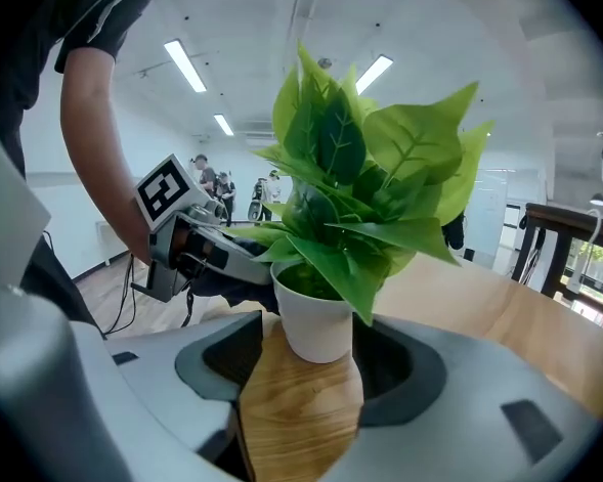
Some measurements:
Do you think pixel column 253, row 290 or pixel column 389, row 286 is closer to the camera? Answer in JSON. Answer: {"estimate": "pixel column 253, row 290"}
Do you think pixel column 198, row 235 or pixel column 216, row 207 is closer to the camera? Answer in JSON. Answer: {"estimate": "pixel column 198, row 235"}
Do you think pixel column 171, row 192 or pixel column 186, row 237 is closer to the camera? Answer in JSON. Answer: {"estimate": "pixel column 171, row 192"}
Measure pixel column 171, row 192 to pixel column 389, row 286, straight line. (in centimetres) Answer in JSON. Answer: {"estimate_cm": 44.0}
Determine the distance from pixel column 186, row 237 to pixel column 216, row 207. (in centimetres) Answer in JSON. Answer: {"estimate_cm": 6.9}
